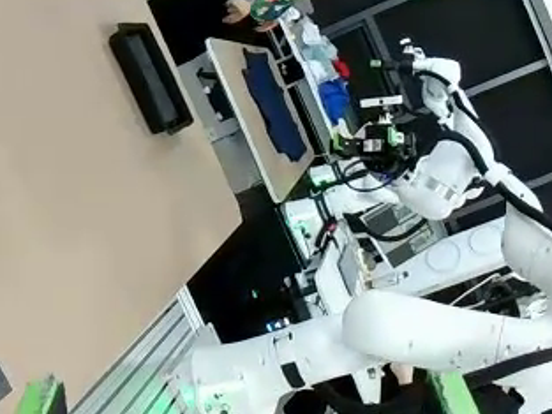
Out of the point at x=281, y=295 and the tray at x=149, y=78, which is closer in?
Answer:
The tray at x=149, y=78 sits closer.
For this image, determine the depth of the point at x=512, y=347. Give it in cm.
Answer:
92.3 cm from the camera.
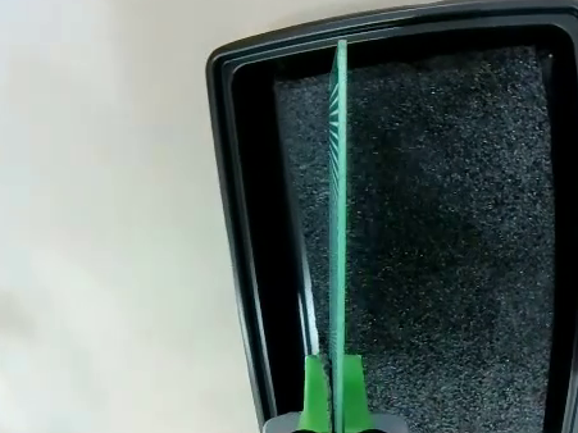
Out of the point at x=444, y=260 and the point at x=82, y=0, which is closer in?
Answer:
The point at x=444, y=260 sits closer.
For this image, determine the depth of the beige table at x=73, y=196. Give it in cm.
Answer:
28.3 cm from the camera.
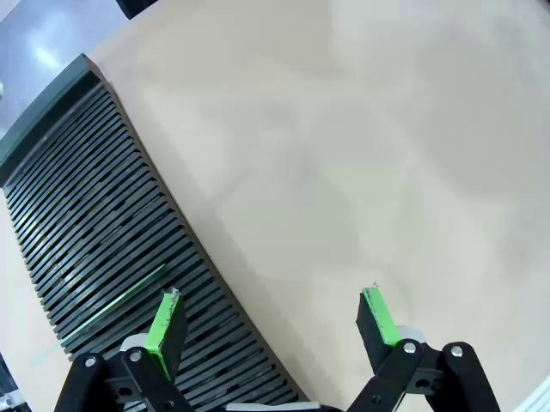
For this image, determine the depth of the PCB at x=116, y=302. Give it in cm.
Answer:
22.9 cm from the camera.
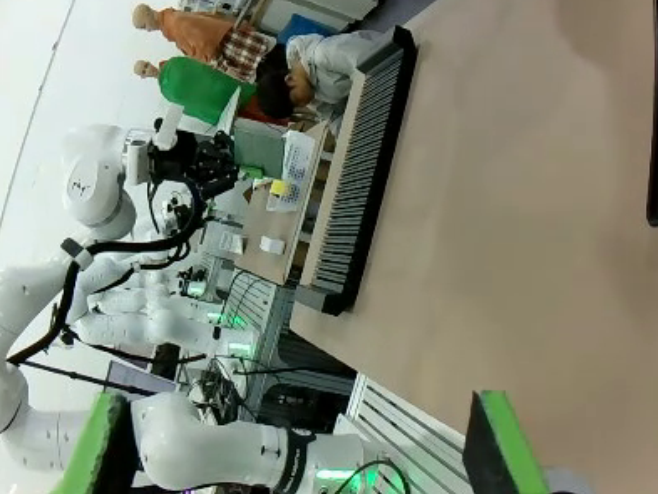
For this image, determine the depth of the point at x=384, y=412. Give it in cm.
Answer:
105.3 cm from the camera.
